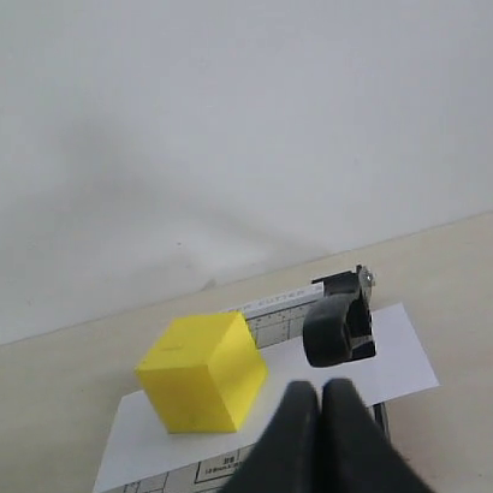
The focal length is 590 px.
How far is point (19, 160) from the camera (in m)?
0.64
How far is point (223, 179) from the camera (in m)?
0.65
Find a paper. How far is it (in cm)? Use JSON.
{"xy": [140, 451], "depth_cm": 43.7}
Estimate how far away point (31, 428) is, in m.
0.58
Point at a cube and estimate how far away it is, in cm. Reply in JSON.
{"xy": [201, 375], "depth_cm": 40.1}
